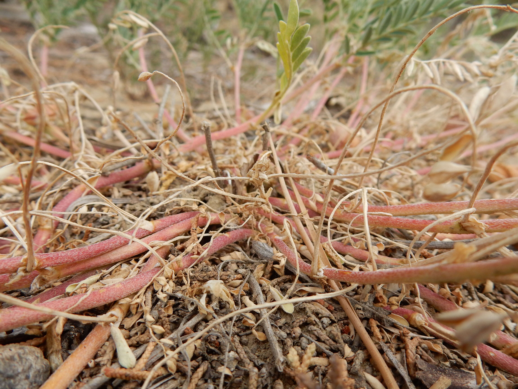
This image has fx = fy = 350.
Operator: Please tell me the depth of the green pinnate leaf at (x=284, y=54) as seen from the camera.
Robot: About 118 mm.
Operator: Please tell me the depth of the dry leaf fragment at (x=473, y=326) as seen from the camera.
Robot: About 60 mm.
Operator: Please tell me the depth of point (x=403, y=325) as seen from the camera.
Robot: About 100 mm.
Operator: Please tell me the depth of point (x=15, y=134) as seen from the camera.
Robot: About 160 mm.
Operator: Please tell me the depth of point (x=375, y=32) as seen from the camera.
Robot: About 151 mm.
Operator: Please tell me the depth of point (x=382, y=317) as seen from the camera.
Robot: About 101 mm.
Operator: how far between the green pinnate leaf at (x=284, y=54) and point (x=403, y=325)
Robot: About 92 mm.
